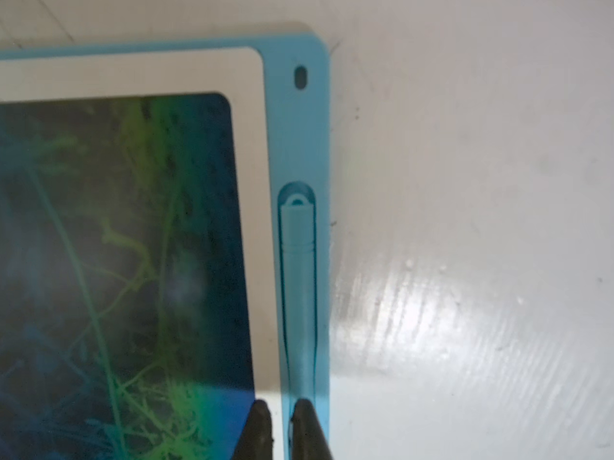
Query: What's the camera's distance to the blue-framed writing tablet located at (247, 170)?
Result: 8.3 cm.
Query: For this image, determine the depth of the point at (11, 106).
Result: 7.3 cm.
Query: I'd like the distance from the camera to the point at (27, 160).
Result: 7.6 cm.
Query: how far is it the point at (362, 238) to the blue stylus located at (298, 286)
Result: 2.3 cm.
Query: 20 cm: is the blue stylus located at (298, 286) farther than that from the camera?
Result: No.
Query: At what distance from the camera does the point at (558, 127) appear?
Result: 8.9 cm.
